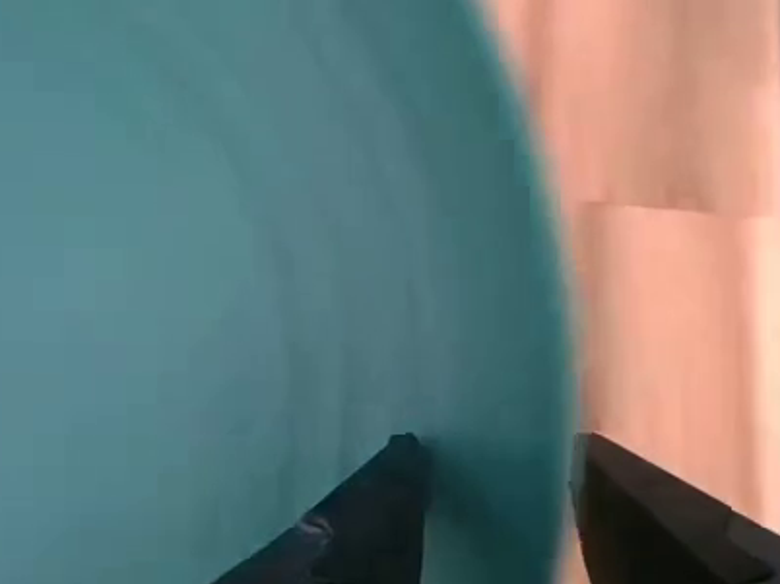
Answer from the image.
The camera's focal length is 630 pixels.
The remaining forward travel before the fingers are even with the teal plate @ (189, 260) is 1.0 in.
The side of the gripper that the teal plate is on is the left.
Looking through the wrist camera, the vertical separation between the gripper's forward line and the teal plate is 1.2 in up.
